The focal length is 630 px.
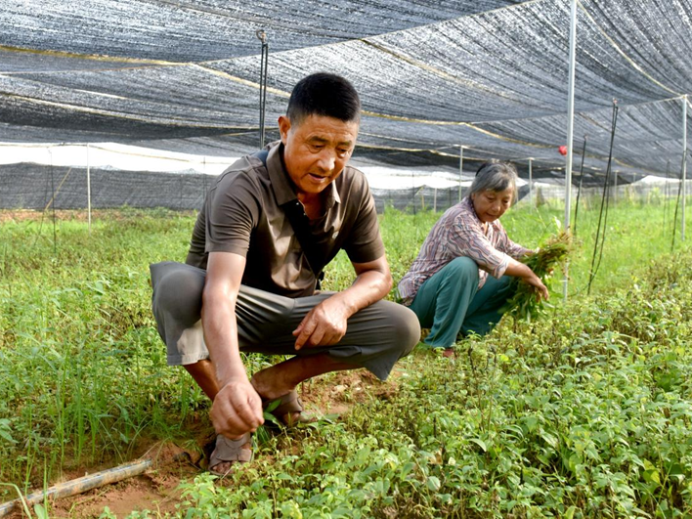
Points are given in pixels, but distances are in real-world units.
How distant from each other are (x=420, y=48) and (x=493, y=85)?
148 centimetres

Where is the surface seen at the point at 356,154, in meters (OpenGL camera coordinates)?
(0.22, 2.26, -13.72)

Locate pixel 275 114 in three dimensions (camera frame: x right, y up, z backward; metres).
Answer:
(-0.95, 1.94, -8.55)

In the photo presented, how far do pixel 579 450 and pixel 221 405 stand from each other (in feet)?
3.42

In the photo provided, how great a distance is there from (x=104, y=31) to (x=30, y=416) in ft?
9.84

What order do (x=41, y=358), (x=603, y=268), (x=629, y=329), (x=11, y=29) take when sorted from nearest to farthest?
(x=41, y=358)
(x=629, y=329)
(x=11, y=29)
(x=603, y=268)

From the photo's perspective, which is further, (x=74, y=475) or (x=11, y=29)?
(x=11, y=29)

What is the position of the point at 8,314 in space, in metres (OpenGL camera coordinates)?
(-1.99, -0.32, -3.80)

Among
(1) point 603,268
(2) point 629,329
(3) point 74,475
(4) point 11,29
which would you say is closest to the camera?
(3) point 74,475

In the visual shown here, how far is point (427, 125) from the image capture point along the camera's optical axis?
29.8 feet

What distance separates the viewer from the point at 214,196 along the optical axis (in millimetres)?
2173

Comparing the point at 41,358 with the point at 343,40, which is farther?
the point at 343,40

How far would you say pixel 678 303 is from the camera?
393cm

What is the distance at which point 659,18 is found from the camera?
15.1ft

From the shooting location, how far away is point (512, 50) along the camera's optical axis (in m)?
5.25

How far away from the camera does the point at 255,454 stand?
2.33 m

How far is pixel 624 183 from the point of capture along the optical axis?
85.5ft

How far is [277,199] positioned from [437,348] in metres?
1.63

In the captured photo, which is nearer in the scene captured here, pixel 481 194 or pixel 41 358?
pixel 41 358

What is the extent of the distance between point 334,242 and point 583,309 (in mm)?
2123

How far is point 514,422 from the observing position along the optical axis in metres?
2.24

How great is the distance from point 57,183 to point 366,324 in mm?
13851

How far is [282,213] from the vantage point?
7.69 feet
